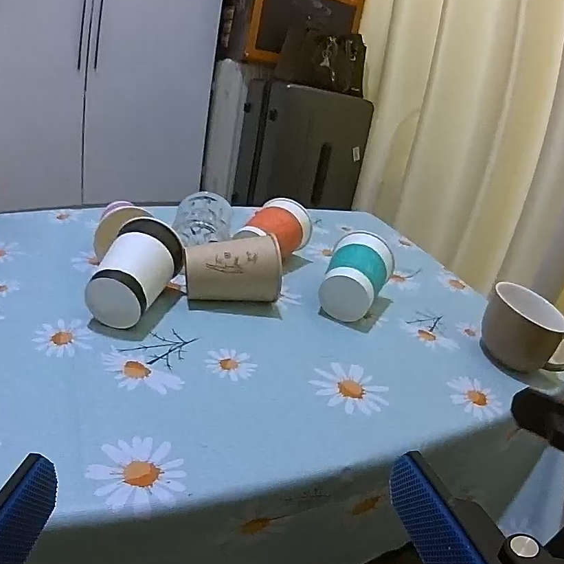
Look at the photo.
Query: How broad is the black-banded paper cup at (141, 257) (cm)?
Result: About 5.9cm, judging by the image.
Query: What's the minimum gripper opening that fits around the brown paper cup at (241, 269) (cm)?
Result: The brown paper cup at (241, 269): about 5.8cm.
Query: How long is the brown paper cup at (241, 269) from one end to the other (cm)?
Result: around 8.8cm
Query: Which lies at the greater depth: the orange-sleeved cup at (283, 216) or the brown paper cup at (241, 269)?
Result: It would be the orange-sleeved cup.
